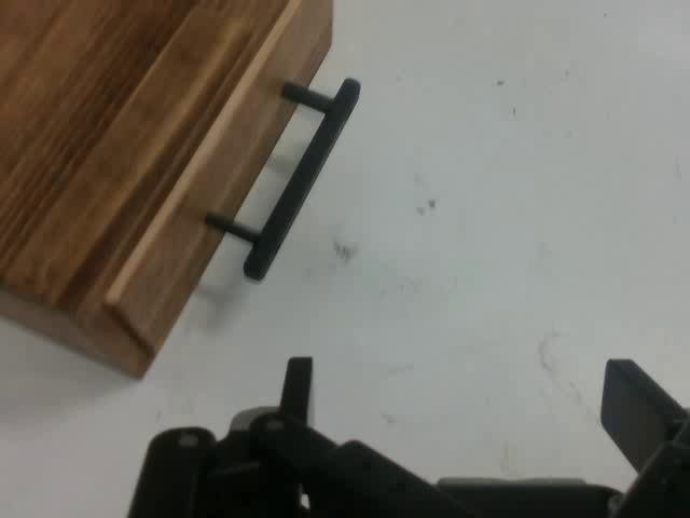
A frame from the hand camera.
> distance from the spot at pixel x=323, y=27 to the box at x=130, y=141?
23.1 cm
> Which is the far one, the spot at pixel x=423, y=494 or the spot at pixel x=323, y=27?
the spot at pixel x=323, y=27
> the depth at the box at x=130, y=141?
40.1 cm
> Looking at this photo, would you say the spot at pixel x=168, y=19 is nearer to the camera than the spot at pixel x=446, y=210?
yes
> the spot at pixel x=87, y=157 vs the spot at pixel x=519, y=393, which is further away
the spot at pixel x=519, y=393
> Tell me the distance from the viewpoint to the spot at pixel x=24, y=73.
41.4 cm
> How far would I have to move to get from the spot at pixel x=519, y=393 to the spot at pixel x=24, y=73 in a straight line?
40.3 cm
